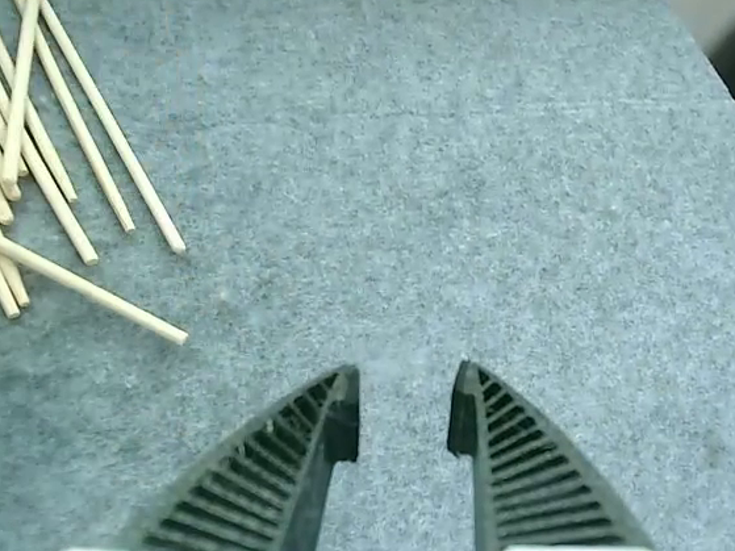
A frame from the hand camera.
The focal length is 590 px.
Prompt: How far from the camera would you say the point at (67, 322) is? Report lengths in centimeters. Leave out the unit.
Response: 25.3

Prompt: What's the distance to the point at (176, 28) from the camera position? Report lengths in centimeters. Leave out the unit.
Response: 33.7

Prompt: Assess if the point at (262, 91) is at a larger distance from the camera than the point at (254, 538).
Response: Yep.

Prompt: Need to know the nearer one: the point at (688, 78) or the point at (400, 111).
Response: point at (400, 111)

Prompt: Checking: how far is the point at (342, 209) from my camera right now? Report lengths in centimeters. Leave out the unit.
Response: 31.1

